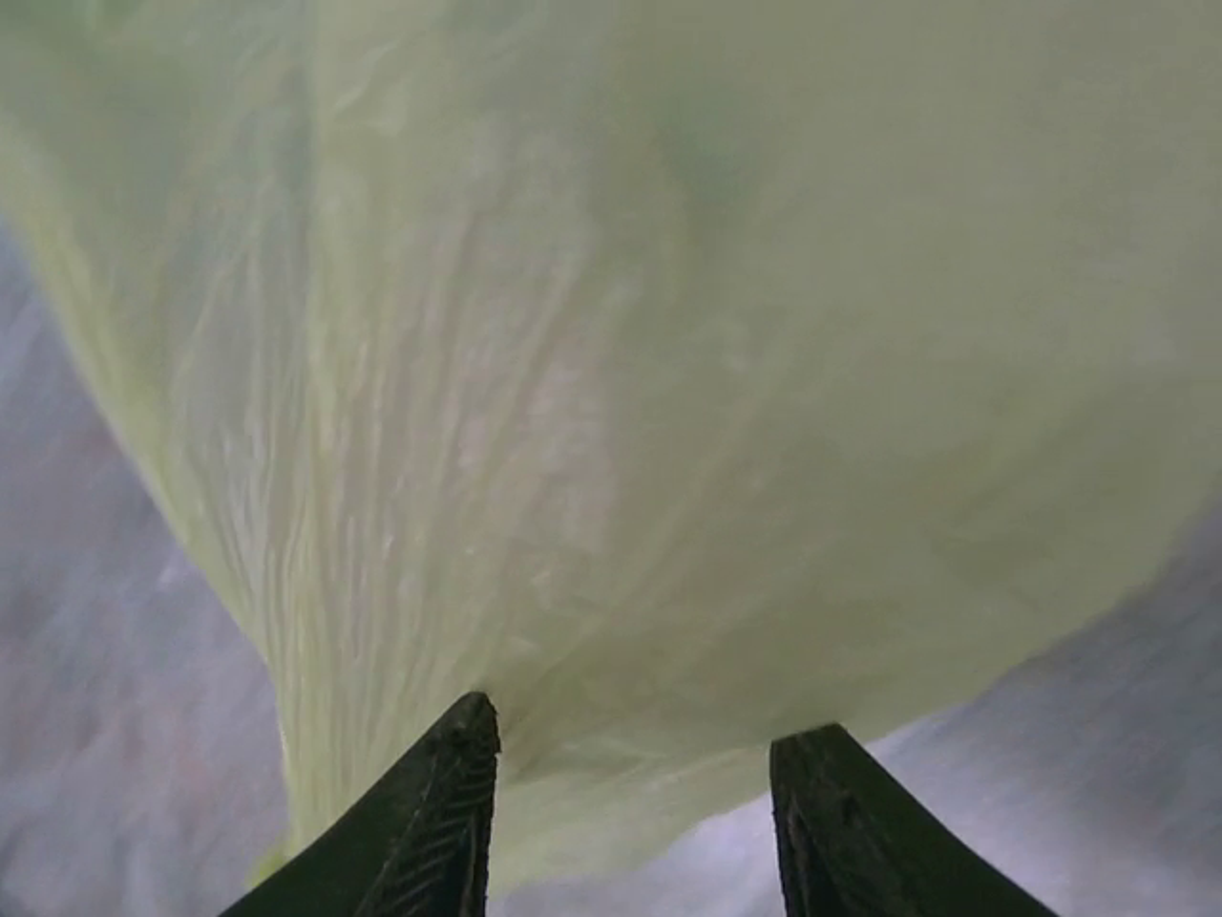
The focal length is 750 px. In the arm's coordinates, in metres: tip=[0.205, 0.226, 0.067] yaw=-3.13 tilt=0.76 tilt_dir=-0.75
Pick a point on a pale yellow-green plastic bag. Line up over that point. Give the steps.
Pale yellow-green plastic bag: at (694, 377)
Spot straight below the gripper: (801, 652)
Error right in the image ≈ -0.020 m
Error up in the image ≈ 0.054 m
Image right, in the arm's axes = (cos(yaw), sin(yaw)) = (cos(-3.13), sin(-3.13)) = (-1.000, -0.012)
Image up, in the arm's axes = (-sin(yaw), cos(yaw)) = (0.012, -1.000)
Move = error right × image right + error up × image up = -0.020 × (-1.000, -0.012) + 0.054 × (0.012, -1.000) = (0.021, -0.054) m
Target = tip + move = (0.205, 0.226) + (0.021, -0.054) = (0.226, 0.172) m
Distance to move = √(0.021² + (-0.054)²) = 0.058 m
Already lined up (within 0.02 m)? 0.058 ≥ 0.02, so no
